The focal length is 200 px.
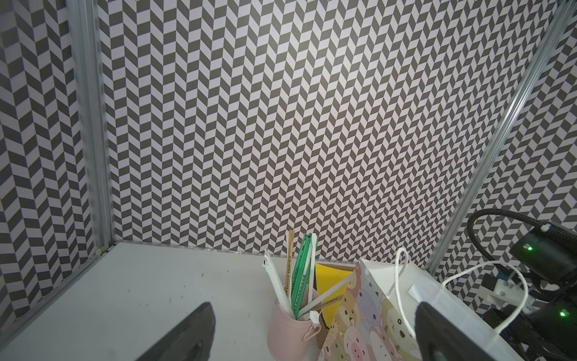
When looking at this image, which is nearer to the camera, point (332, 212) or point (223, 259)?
point (223, 259)

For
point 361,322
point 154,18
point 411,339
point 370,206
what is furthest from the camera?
point 370,206

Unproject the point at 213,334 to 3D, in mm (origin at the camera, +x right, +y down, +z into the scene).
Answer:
(-45, 60, 93)

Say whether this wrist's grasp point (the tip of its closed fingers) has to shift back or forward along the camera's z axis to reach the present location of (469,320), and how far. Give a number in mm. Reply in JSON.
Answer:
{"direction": "forward", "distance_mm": 184}

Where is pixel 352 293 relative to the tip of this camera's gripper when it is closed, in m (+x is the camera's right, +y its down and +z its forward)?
(0.066, 0.085, 0.213)

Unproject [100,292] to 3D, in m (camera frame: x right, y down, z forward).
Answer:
(-0.460, 0.192, 0.437)

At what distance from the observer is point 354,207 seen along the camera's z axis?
0.722 m

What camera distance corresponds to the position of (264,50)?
19.93 inches

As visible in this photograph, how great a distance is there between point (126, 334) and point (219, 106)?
1.657ft

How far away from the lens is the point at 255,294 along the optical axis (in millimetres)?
536

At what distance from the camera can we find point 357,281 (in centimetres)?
30.1

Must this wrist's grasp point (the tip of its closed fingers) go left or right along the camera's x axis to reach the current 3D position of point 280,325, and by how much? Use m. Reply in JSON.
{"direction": "left", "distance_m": 0.059}

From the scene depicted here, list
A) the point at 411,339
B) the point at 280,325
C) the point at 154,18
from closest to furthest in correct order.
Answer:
the point at 411,339
the point at 280,325
the point at 154,18

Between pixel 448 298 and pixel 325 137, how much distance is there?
1.540 ft

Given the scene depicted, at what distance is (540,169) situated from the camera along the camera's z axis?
0.640 m

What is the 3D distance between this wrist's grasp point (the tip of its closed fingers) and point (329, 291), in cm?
34.5

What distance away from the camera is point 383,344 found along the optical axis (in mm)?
81

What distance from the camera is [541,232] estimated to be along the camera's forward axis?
0.972 ft

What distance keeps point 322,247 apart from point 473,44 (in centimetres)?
76.2

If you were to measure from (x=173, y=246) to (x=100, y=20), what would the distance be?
20.90 inches

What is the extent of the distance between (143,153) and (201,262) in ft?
1.042

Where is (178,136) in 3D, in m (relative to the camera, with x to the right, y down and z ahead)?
(-0.355, -0.153, 0.538)

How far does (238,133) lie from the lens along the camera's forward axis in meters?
0.564

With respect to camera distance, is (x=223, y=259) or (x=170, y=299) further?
(x=223, y=259)

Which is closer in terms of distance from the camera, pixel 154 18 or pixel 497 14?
pixel 154 18

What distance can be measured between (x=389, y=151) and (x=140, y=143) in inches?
28.68

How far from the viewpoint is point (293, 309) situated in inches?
17.15
